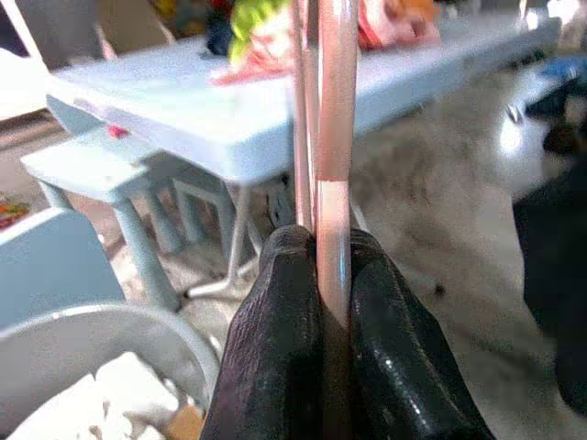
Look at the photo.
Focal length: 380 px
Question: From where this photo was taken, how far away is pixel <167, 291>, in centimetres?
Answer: 109.8 centimetres

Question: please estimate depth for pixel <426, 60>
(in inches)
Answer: 19.6 inches

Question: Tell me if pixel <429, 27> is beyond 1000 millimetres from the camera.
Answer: No

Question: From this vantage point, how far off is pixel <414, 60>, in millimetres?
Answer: 508 millimetres

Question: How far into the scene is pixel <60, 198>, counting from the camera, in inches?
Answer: 45.7 inches

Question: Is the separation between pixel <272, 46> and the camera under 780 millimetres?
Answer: Yes

